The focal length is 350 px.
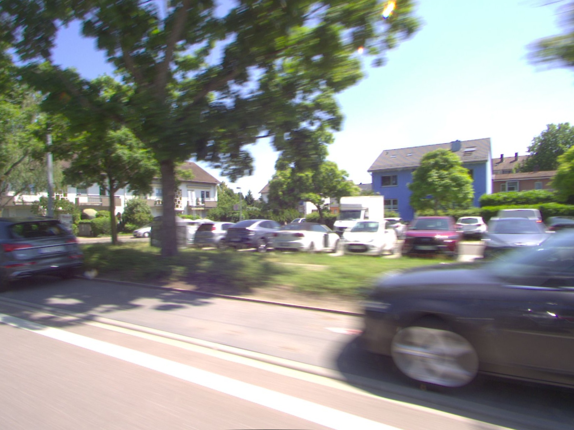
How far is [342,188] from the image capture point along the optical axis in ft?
109

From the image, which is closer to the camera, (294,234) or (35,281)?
(35,281)

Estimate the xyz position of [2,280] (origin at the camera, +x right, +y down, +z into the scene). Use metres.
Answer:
(-6.31, 1.39, 7.46)

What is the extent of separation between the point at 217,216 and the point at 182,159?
1539 inches

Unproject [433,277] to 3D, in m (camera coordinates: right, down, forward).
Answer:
(1.46, 0.61, 3.60)

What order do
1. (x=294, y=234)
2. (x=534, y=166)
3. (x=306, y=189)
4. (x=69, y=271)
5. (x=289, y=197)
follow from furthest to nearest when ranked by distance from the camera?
(x=534, y=166) → (x=306, y=189) → (x=289, y=197) → (x=294, y=234) → (x=69, y=271)

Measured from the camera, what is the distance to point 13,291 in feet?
24.8

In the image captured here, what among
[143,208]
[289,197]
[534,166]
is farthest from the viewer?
[534,166]

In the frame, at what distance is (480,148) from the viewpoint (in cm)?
4089

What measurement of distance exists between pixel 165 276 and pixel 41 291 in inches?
109

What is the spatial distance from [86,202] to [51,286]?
33801 millimetres

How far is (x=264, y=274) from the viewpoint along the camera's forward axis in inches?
297

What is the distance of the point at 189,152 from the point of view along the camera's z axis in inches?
349

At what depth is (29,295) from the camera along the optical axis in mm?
7143

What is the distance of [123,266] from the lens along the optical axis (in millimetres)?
9374

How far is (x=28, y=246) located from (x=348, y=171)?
29302 mm

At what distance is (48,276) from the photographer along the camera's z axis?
951 cm

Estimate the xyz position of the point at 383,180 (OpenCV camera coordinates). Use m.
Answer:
(12.61, -4.29, 47.04)

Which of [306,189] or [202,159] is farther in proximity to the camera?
[306,189]

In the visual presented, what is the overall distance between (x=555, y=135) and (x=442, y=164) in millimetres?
56456

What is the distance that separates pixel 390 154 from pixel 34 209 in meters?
40.9

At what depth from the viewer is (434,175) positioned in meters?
27.9

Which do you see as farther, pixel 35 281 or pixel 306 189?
pixel 306 189
